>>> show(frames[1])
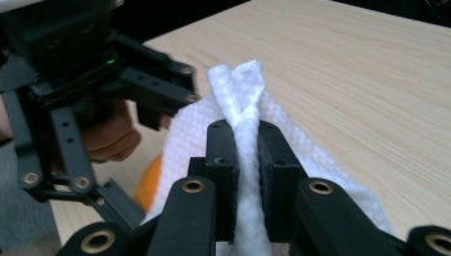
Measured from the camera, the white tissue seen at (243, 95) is 12.7 cm away.
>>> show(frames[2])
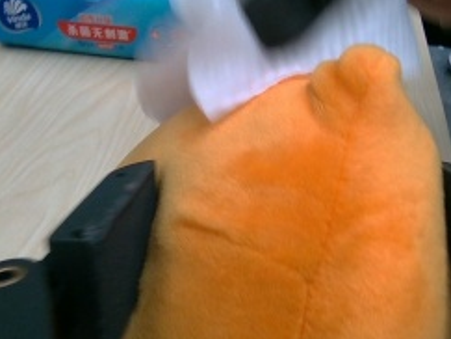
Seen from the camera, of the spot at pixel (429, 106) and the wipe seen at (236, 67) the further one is the spot at pixel (429, 106).
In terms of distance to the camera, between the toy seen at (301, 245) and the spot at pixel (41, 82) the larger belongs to the spot at pixel (41, 82).
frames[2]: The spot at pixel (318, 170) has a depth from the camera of 8.3 cm.
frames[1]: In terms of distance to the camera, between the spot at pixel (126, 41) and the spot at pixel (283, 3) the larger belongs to the spot at pixel (283, 3).
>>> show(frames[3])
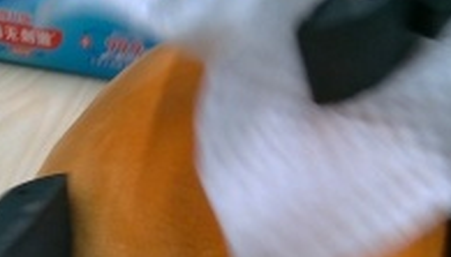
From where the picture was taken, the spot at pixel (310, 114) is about 8.9 cm away.
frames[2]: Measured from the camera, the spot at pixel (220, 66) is 11.3 cm away.
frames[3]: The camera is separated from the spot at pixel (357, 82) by 8.5 cm.
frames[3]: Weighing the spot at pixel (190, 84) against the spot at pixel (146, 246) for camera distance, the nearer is the spot at pixel (146, 246).
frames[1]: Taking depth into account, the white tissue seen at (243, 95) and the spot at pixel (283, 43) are 38.1 cm apart.
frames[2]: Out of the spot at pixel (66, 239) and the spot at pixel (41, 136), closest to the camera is the spot at pixel (66, 239).
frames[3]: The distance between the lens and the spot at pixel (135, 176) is 8.5 cm.
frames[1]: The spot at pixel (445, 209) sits 23.4 cm from the camera.
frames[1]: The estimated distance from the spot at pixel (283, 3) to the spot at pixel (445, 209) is 50.9 cm.
